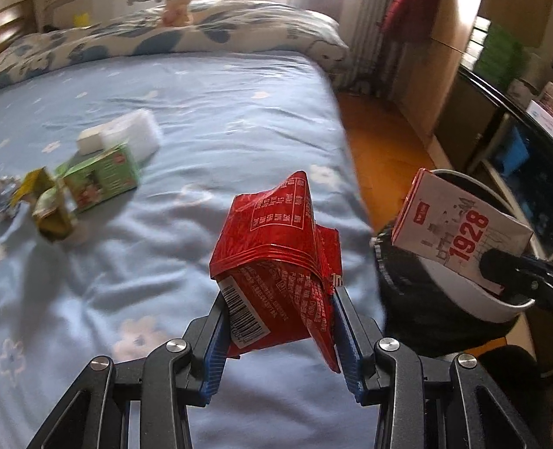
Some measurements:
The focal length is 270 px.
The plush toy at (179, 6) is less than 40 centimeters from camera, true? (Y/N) N.
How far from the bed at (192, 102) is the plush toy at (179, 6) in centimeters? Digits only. 78.1
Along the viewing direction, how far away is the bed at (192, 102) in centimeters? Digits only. 50.0
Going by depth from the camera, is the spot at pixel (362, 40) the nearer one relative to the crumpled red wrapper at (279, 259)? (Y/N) N.
